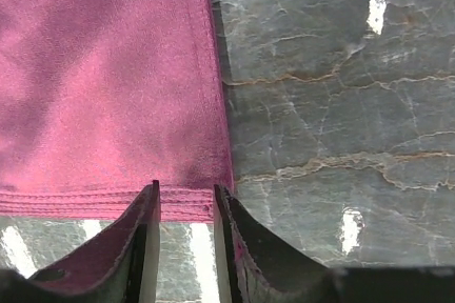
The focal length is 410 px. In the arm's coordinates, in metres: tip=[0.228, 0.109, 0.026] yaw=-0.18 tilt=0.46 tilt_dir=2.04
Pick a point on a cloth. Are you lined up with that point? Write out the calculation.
Cloth: pixel (38, 75)
Spot straight below the gripper: (192, 181)
Error right in the image: about -0.060 m
Error up in the image: about 0.037 m
Image right, in the arm's axes = (cos(yaw), sin(yaw)) = (cos(-0.18), sin(-0.18)) = (0.984, -0.179)
Image up, in the arm's axes = (-sin(yaw), cos(yaw)) = (0.179, 0.984)
Move = error right * image right + error up * image up = -0.060 * (0.984, -0.179) + 0.037 * (0.179, 0.984) = (-0.052, 0.047) m
Goal = tip + move = (0.228, 0.109) + (-0.052, 0.047) = (0.176, 0.156) m
Distance to move = sqrt((-0.052)^2 + 0.047^2) = 0.070 m
Lined up (within 0.02 m)? 0.070 >= 0.02, so no
